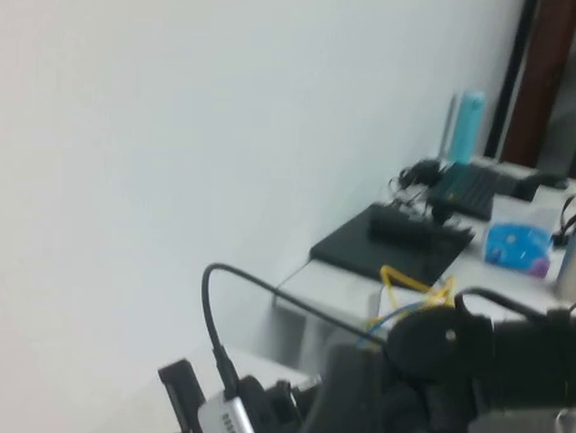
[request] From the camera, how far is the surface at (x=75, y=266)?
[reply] 807 mm
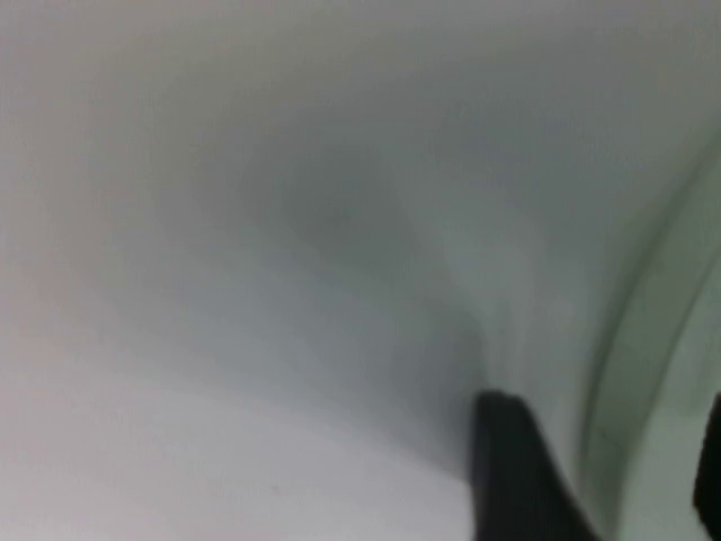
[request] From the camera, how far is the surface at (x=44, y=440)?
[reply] 104 mm
